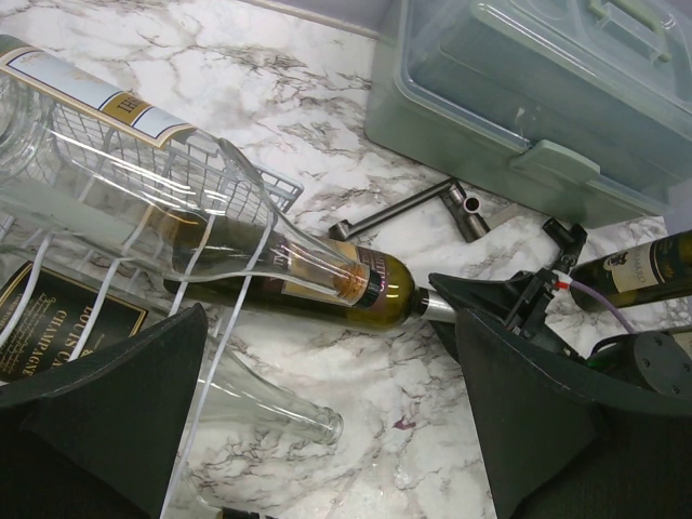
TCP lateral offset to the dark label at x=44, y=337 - left by 179 mm
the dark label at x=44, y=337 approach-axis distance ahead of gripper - 49 mm
